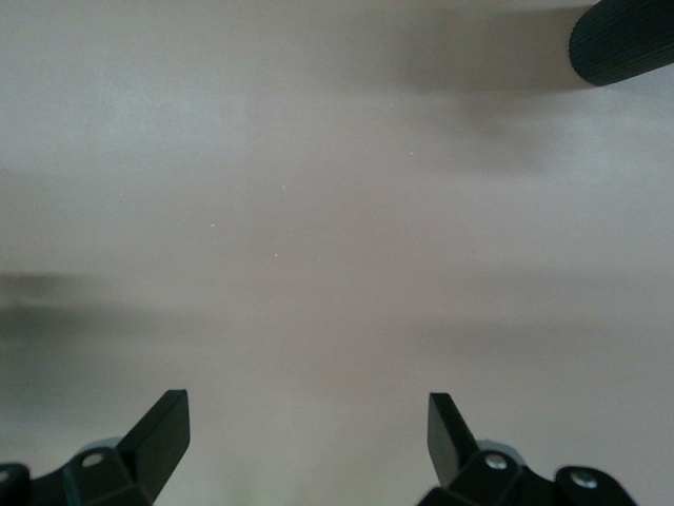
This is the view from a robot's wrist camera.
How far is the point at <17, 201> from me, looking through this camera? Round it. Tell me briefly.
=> About 56 cm.
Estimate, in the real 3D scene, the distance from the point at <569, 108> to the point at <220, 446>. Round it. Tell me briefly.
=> I get 69 cm.
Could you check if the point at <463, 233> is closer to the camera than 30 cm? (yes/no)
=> No
